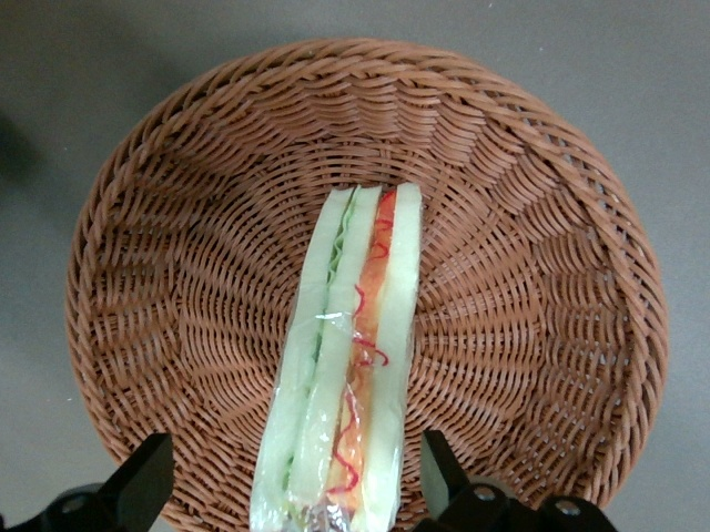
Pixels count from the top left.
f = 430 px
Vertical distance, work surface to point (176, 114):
6.0cm
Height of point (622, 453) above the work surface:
5.9cm
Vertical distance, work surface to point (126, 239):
4.4cm
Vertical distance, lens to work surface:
24.6cm
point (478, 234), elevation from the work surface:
1.8cm
